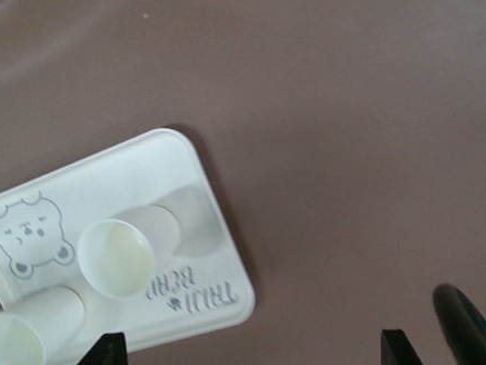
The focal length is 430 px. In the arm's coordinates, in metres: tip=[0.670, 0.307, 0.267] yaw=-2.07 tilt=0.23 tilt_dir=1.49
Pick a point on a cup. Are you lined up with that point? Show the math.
Cup: pixel (20, 336)
Going straight down, the gripper lands at: (326, 184)
Error right in the picture: about -0.293 m
Error up in the picture: about -0.144 m
Picture right, in the arm's axes = (cos(yaw), sin(yaw)) = (cos(-2.07), sin(-2.07)) = (-0.479, -0.878)
Picture up, in the arm's axes = (-sin(yaw), cos(yaw)) = (0.878, -0.479)
Move = error right * picture right + error up * picture up = -0.293 * (-0.479, -0.878) + (-0.144) * (0.878, -0.479) = (0.014, 0.326) m
Target = tip + move = (0.670, 0.307) + (0.014, 0.326) = (0.684, 0.633) m
Length of the move = sqrt(0.014^2 + 0.326^2) = 0.326 m
Lined up (within 0.02 m)? 0.326 >= 0.02, so no
